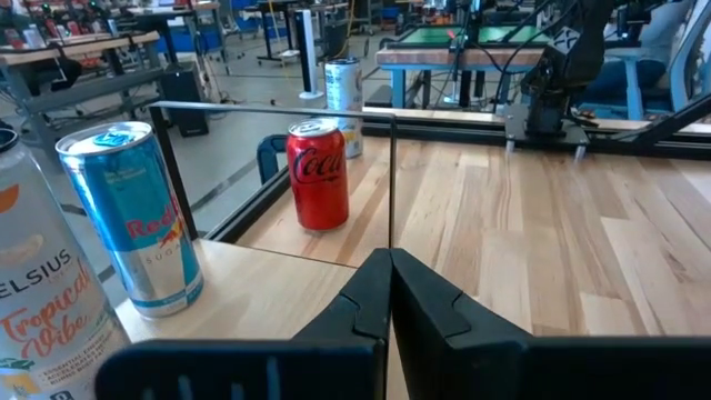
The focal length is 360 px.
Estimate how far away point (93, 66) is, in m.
3.29
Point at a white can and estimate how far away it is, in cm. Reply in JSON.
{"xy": [344, 76], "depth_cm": 54.6}
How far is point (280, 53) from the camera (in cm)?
548.3
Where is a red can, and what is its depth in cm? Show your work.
Pixel: (317, 140)
Opposite edges: (314, 119), (321, 229)
Apparent size = sqrt((321 - 314)^2 + (229 - 119)^2) = 110 px
True size ≈ 12.7 cm
Distance = focal length * true size / apparent size = 360 * 12.7 / 110 = 41.6 cm
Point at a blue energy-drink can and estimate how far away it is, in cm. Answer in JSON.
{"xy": [109, 153], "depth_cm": 20.8}
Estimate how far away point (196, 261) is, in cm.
28.3
